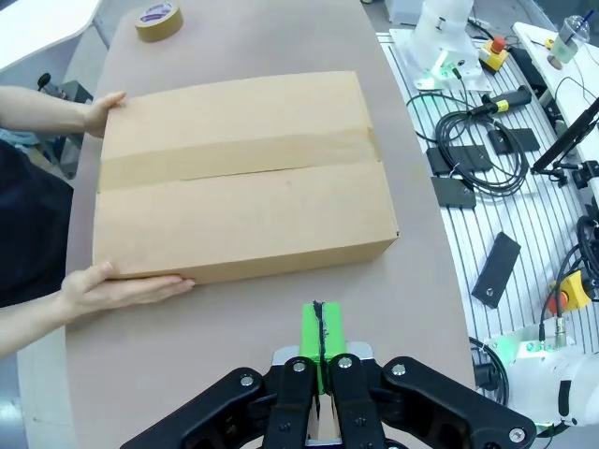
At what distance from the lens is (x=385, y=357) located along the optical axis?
41.4 cm

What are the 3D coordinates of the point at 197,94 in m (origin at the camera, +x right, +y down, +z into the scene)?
(-0.140, -0.187, 0.435)

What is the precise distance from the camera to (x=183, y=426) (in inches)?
3.10

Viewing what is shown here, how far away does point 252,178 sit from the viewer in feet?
1.27

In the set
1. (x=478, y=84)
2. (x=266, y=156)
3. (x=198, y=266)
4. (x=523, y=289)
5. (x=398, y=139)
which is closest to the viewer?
(x=198, y=266)

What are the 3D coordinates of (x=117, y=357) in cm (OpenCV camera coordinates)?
(-25.6, 18.4, 41.0)

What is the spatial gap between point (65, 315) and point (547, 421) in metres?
0.73

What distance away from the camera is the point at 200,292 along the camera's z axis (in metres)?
0.44

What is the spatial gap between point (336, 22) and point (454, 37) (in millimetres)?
283

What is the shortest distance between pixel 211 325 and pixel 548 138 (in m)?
0.91

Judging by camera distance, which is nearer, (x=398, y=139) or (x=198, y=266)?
(x=198, y=266)

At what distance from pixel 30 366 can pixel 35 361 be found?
47 mm

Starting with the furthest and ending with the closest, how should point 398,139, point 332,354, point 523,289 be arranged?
point 523,289, point 398,139, point 332,354

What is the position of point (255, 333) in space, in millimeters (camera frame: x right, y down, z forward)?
(-54, 137, 426)

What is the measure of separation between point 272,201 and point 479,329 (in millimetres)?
467

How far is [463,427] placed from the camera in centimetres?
7.4

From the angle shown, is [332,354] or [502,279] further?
[502,279]

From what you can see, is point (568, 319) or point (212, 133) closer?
point (212, 133)

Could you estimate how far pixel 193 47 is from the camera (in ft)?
1.99

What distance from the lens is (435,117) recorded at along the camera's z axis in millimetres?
717

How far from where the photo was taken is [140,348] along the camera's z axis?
41.6 centimetres

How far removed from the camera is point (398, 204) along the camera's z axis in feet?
1.60

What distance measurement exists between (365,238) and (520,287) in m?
0.45
